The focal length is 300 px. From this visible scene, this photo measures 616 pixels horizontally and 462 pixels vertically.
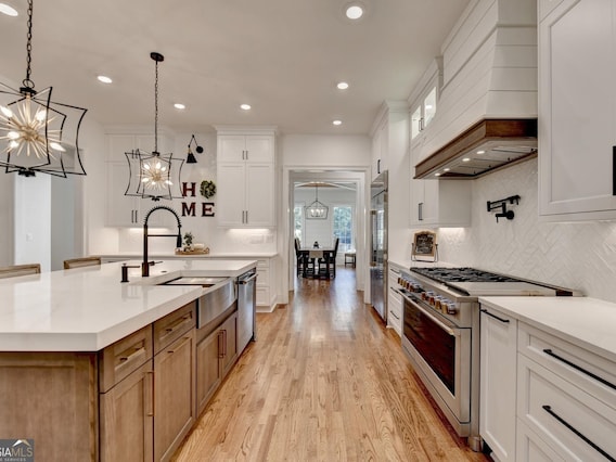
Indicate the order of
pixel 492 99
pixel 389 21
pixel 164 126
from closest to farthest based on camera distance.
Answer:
pixel 492 99, pixel 389 21, pixel 164 126

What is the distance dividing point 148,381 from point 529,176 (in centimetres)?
263

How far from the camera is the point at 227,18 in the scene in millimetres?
2458

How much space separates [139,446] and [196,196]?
4.60 m

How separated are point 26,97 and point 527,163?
3.27 meters

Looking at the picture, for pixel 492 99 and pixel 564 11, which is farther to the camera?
pixel 492 99

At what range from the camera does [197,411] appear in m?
1.98

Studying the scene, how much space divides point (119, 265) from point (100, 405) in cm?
226

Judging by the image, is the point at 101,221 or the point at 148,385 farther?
the point at 101,221

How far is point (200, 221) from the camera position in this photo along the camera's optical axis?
5475 millimetres

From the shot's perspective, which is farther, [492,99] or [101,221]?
[101,221]

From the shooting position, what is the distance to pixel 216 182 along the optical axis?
538cm

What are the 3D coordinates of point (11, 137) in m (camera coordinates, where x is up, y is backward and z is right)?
(0.59, -1.93, -1.86)

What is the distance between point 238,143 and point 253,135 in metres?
0.29

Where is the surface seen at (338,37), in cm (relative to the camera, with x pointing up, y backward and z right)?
(171, -267, 28)

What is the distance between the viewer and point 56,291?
170 centimetres

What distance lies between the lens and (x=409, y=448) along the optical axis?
1.79m

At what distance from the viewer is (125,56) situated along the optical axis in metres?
3.02

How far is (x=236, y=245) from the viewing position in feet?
17.7

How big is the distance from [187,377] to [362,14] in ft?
9.43

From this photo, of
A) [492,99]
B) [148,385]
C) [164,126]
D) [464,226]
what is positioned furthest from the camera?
[164,126]

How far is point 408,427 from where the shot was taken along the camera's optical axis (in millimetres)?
1970

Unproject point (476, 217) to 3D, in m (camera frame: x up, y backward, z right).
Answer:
(0.13, -2.83, 1.59)
